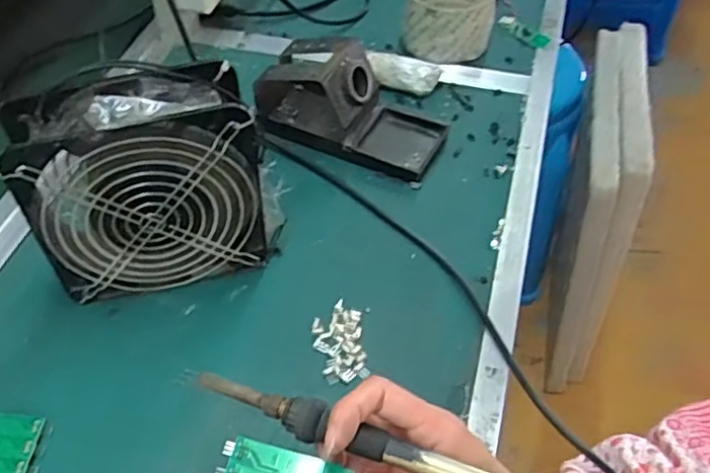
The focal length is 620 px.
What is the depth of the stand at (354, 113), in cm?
53.6
